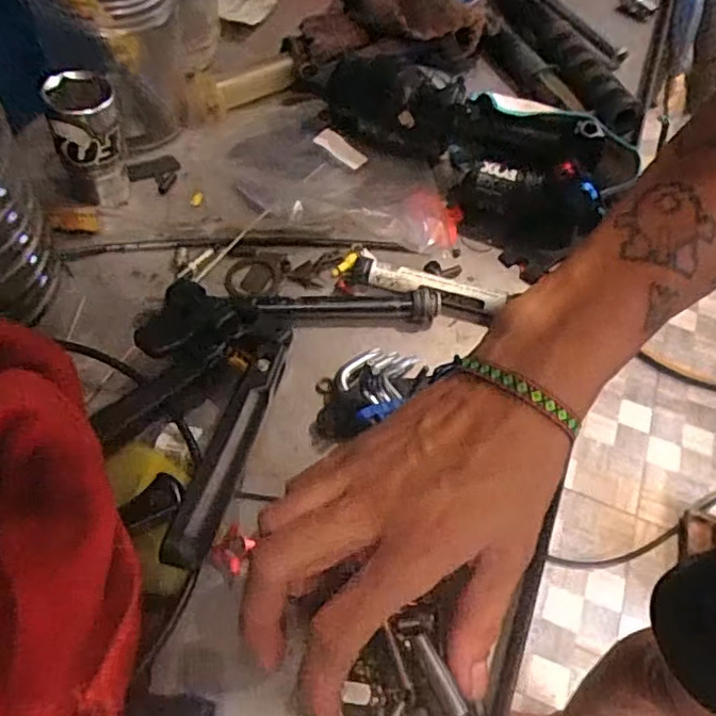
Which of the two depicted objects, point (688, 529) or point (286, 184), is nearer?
point (286, 184)

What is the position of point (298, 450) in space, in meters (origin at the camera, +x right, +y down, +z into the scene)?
(-0.032, 0.050, 0.350)

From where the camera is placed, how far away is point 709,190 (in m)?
0.296

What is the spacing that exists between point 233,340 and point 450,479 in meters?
0.152

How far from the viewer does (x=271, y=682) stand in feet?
0.942

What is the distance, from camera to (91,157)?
1.282ft

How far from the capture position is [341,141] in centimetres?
48.2

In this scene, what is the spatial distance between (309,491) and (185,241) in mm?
215

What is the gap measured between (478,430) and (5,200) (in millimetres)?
262

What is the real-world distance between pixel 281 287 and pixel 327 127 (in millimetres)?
151

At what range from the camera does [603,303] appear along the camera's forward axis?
28.4cm

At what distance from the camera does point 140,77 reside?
17.41 inches

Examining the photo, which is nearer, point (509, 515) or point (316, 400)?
point (509, 515)

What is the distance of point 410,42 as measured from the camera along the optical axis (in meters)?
0.524

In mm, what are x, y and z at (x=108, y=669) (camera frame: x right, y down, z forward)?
(-90, 113, 233)

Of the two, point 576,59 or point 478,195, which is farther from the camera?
point 576,59

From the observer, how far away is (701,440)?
1.438 meters

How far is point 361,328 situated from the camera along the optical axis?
0.400 meters

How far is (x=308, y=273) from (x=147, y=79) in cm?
18.0

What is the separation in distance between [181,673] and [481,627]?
0.132 meters

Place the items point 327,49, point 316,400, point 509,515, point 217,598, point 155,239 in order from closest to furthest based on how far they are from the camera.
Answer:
point 509,515 < point 217,598 < point 316,400 < point 155,239 < point 327,49

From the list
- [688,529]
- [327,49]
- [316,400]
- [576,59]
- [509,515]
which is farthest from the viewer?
[688,529]

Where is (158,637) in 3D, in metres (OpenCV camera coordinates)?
(-0.087, 0.121, 0.279)
